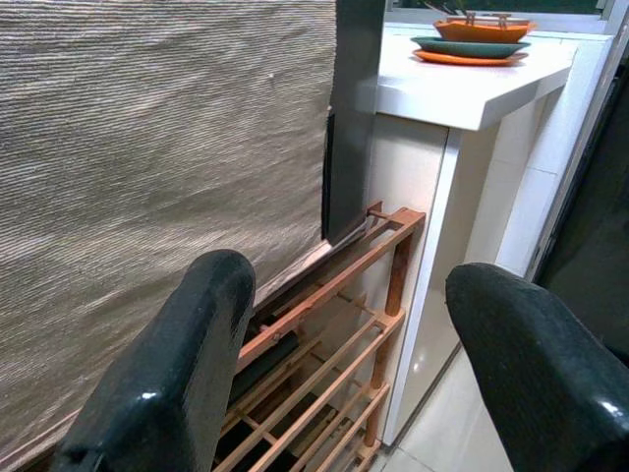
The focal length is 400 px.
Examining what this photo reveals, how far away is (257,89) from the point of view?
0.855ft

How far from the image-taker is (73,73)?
17.5 cm

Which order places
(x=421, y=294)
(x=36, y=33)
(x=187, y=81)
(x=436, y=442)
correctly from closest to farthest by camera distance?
(x=36, y=33) < (x=187, y=81) < (x=421, y=294) < (x=436, y=442)

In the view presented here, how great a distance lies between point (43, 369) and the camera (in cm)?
21.2

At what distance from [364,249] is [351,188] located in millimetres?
107

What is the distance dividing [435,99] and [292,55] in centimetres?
25.7

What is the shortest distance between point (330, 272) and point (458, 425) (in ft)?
2.306

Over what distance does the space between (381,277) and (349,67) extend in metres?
0.369

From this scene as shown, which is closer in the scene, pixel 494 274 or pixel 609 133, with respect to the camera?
pixel 494 274

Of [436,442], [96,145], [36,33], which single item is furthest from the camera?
[436,442]

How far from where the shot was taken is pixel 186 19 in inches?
8.17

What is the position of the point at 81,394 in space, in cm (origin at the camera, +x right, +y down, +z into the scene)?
(-13.5, 9.0, 23.5)

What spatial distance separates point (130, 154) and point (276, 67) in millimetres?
117

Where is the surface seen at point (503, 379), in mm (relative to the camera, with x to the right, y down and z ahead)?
(36, 27, 76)

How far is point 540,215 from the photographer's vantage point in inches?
36.39

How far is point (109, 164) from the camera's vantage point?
7.86 inches

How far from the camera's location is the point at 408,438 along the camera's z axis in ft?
2.956

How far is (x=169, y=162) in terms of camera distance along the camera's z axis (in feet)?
0.742

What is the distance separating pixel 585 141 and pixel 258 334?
939mm

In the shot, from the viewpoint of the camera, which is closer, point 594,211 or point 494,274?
point 494,274

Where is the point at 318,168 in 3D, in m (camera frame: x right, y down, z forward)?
(0.005, -0.061, 0.348)

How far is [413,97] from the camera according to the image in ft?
1.599

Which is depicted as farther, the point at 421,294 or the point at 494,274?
the point at 421,294
